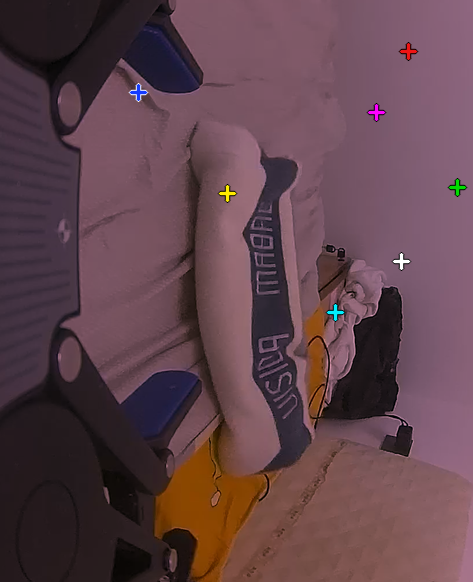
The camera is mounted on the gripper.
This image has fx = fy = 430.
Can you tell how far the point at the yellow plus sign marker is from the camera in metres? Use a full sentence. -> From where the picture was taken, the point at the yellow plus sign marker is about 0.589 meters away.
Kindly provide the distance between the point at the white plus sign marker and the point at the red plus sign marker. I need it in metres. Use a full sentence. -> The point at the white plus sign marker and the point at the red plus sign marker are 0.660 meters apart.
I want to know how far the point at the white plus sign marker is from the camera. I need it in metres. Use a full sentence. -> From where the picture was taken, the point at the white plus sign marker is about 1.289 meters away.
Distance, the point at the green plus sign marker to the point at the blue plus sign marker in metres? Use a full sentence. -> Measured in 3D, the distance from the point at the green plus sign marker to the point at the blue plus sign marker is 1.001 meters.
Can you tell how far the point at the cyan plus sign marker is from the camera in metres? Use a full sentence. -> The camera sees the point at the cyan plus sign marker at a depth of 1.239 meters.
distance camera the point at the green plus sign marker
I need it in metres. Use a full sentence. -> From the viewpoint of this photo, the point at the green plus sign marker is 1.119 meters away.
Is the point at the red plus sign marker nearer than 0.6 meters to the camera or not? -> No
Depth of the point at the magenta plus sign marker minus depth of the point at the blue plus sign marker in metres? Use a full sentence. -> Relative to the point at the blue plus sign marker, the point at the magenta plus sign marker is further back by 0.692 meters.
